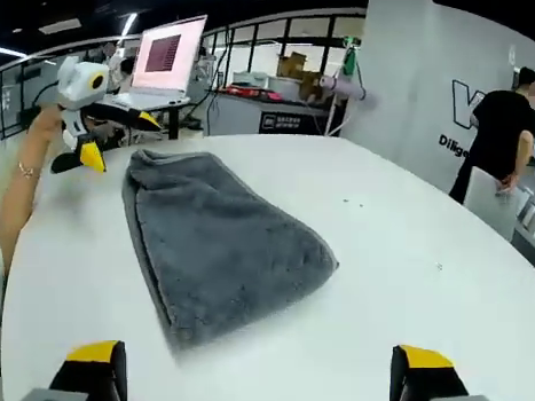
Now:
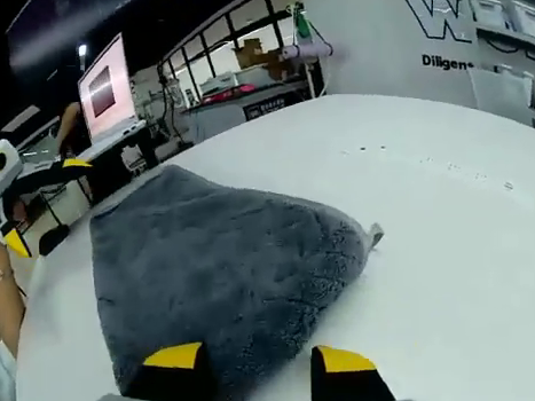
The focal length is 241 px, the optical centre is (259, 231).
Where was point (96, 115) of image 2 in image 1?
[147, 70]
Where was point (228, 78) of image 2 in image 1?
[261, 79]
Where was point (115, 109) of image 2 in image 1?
[167, 75]
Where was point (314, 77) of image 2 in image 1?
[336, 112]
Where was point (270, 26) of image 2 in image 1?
[321, 49]
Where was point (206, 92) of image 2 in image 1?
[237, 82]
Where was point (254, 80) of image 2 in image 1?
[283, 92]
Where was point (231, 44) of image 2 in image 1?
[278, 47]
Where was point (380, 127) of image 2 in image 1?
[369, 188]
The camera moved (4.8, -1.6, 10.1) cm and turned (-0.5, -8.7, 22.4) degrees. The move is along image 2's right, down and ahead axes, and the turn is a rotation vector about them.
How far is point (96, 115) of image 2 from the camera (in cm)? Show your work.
Match in image 1: (147, 70)
Lens distortion: too large to triangulate
Depth: about 53.0 cm
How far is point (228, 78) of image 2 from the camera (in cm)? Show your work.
Match in image 1: (261, 79)
Lens distortion: too large to triangulate
Depth: about 226.6 cm
